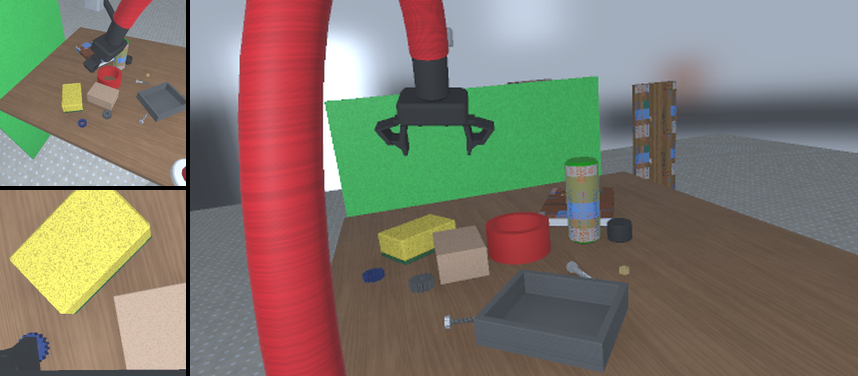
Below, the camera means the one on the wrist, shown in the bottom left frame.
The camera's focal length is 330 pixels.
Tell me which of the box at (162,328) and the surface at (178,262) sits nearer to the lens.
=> the box at (162,328)
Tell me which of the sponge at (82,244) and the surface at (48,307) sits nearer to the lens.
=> the sponge at (82,244)
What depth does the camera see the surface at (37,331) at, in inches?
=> roughly 13.1 inches
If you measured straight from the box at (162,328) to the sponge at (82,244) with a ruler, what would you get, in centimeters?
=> roughly 9.9 centimeters
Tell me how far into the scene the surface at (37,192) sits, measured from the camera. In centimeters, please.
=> roughly 34.6 centimeters
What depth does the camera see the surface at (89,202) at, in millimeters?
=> roughly 291 millimeters
